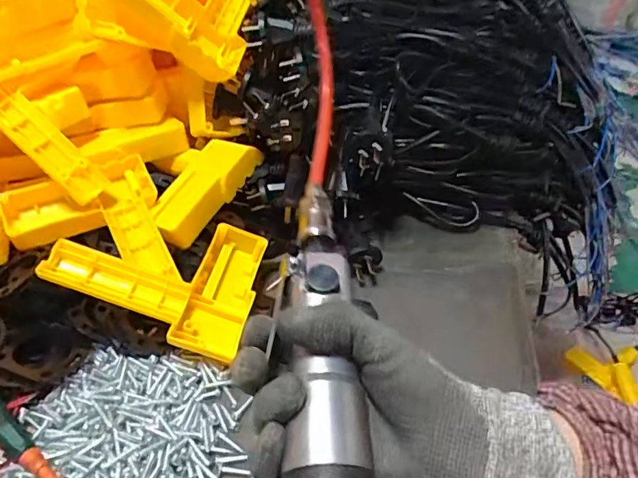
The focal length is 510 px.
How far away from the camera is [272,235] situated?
465 mm

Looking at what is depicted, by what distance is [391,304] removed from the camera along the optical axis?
41.2 centimetres

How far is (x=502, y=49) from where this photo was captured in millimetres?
476

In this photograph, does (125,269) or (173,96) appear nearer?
(125,269)

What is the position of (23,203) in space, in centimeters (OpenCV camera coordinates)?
(-23.8, -2.9, 40.7)

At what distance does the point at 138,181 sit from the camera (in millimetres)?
442

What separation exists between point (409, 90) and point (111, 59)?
0.876ft

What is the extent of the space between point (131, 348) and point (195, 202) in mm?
131

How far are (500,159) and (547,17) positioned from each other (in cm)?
17.9

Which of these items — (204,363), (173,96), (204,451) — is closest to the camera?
(204,451)

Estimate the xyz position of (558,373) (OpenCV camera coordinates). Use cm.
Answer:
(54.3, 30.5, 115.8)

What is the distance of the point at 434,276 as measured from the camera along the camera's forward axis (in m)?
0.42

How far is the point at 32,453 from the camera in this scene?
0.936ft

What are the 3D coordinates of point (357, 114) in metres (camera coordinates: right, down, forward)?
(0.034, -0.109, 0.448)

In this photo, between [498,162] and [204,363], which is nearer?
[204,363]

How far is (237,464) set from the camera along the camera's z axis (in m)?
0.31

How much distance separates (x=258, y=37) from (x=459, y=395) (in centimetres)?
32.6

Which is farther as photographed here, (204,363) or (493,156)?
(493,156)

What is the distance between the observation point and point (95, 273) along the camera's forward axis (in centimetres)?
36.1

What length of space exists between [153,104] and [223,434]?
0.30m

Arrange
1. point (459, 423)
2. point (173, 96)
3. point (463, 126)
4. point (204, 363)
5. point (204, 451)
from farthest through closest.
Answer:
point (173, 96)
point (463, 126)
point (204, 363)
point (204, 451)
point (459, 423)

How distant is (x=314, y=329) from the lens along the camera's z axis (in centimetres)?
24.3

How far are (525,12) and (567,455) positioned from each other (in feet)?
1.45
